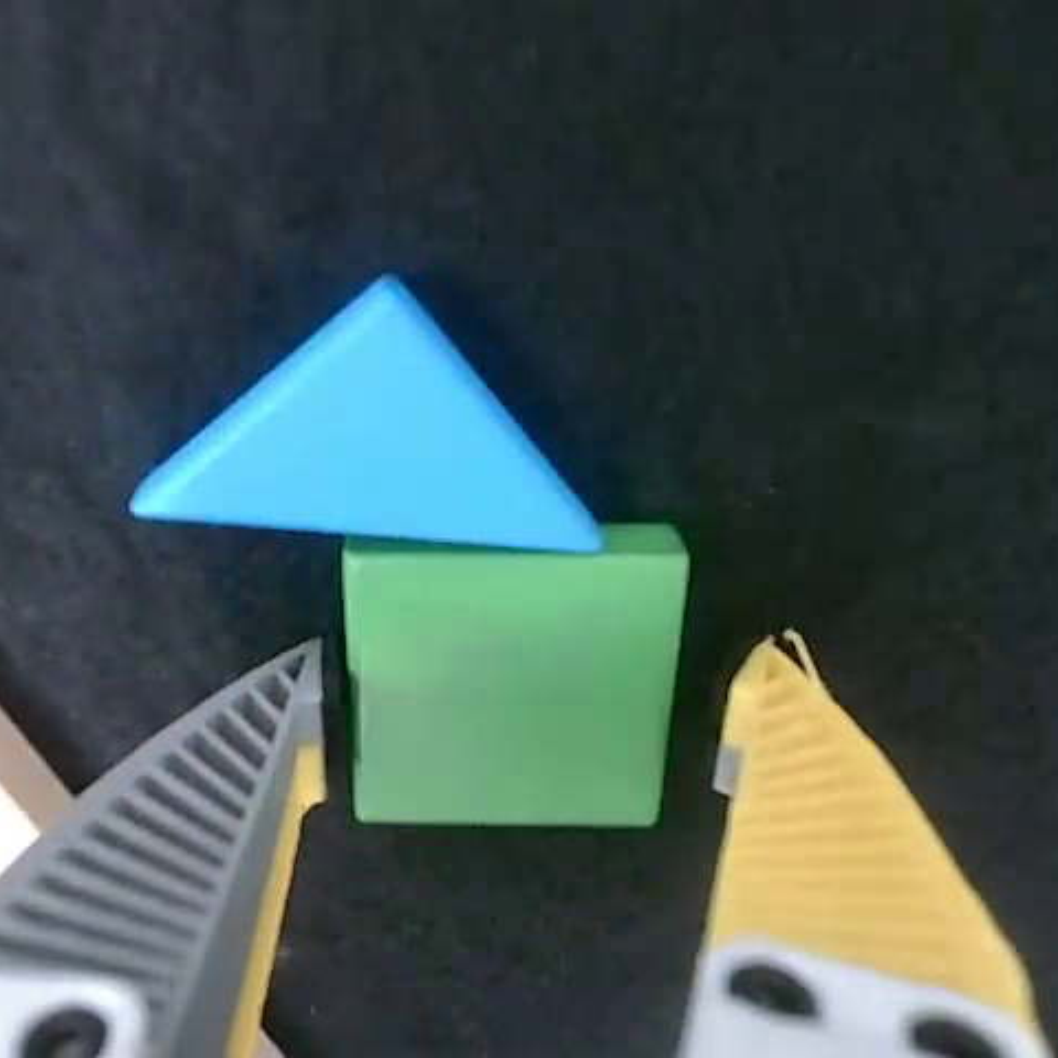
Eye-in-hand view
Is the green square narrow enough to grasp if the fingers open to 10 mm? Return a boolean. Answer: false
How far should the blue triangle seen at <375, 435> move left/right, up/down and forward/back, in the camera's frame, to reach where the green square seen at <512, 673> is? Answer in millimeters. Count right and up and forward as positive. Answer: 14, -24, 12
